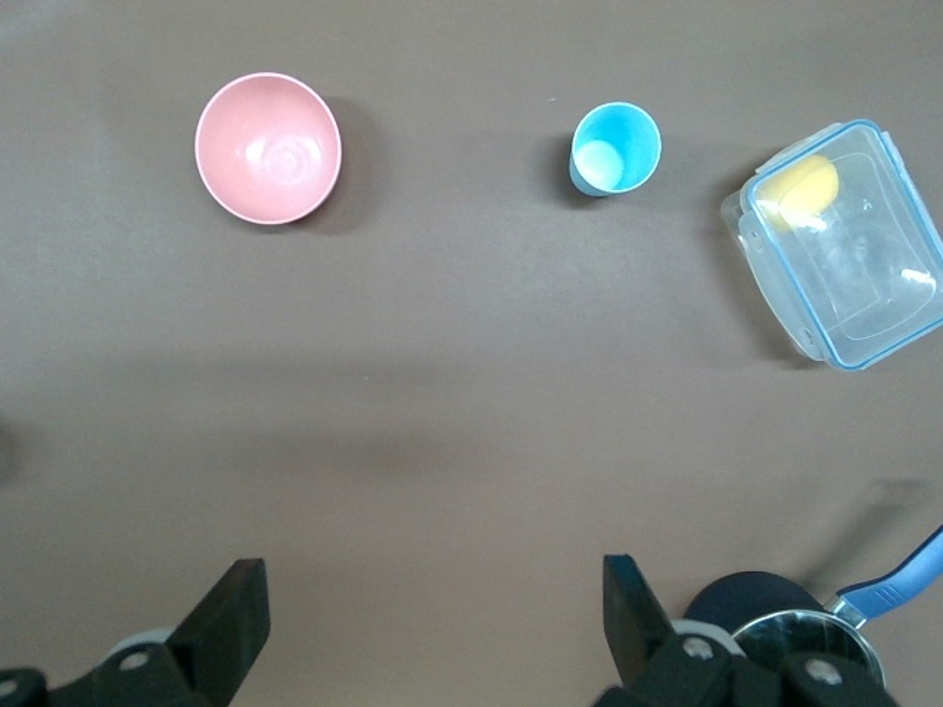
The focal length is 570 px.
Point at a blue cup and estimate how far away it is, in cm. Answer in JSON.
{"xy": [616, 140], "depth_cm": 55.1}
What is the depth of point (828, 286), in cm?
51.8
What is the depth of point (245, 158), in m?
0.552
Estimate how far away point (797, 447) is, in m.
0.597
